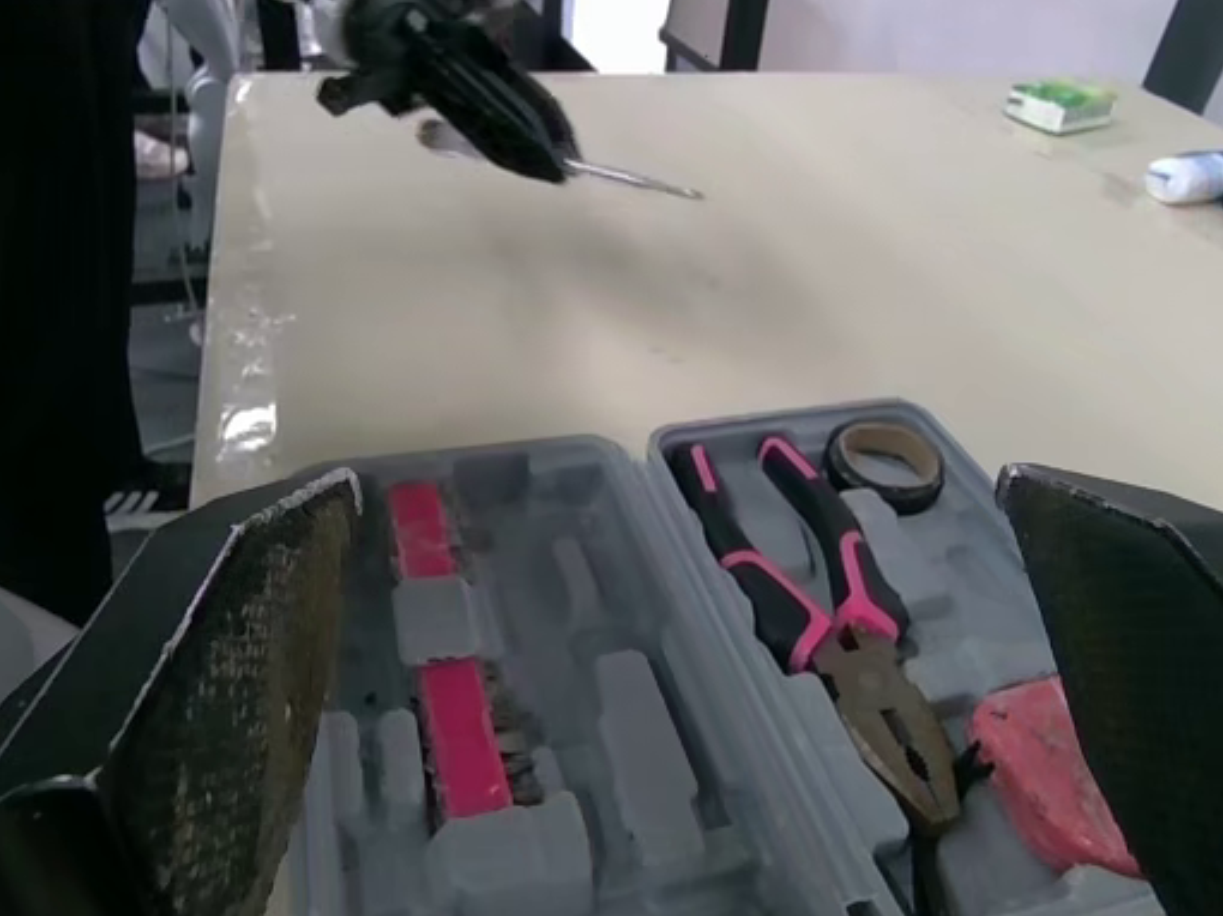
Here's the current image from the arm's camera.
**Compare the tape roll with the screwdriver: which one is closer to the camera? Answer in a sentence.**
Between the tape roll and the screwdriver, the one more in the foreground is the tape roll.

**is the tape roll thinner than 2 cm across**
No

